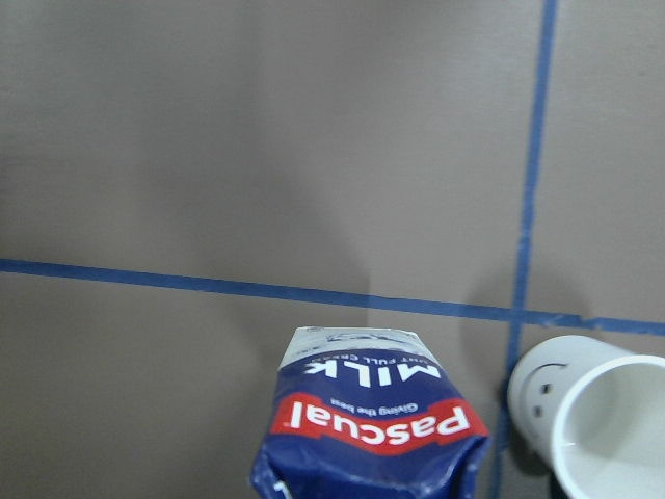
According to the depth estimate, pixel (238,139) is 356 mm from the camera.
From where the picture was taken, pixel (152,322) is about 358 mm away.
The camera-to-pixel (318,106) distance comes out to 355 mm.
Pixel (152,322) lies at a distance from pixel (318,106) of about 201 mm.
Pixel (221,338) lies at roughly 358 mm from the camera.
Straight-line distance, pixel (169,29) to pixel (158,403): 276 mm.
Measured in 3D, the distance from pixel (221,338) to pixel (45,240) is 149 mm.
